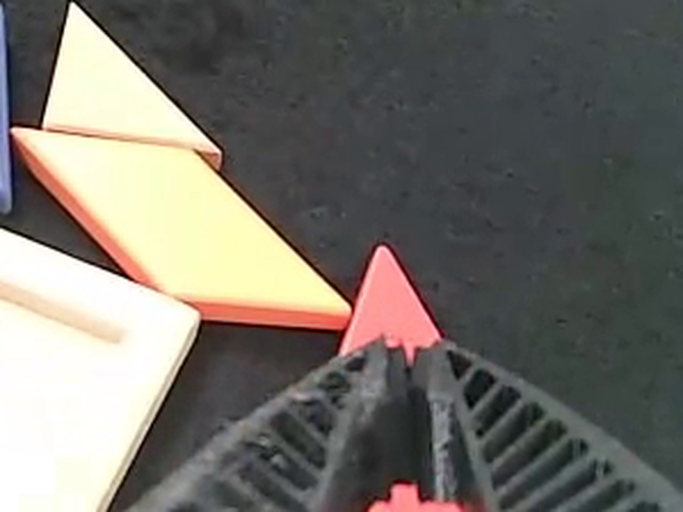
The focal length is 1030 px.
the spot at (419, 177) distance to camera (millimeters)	229
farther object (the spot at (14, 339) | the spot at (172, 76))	spot at (172, 76)
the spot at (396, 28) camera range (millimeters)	249
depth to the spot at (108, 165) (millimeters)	215
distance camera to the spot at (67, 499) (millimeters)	182
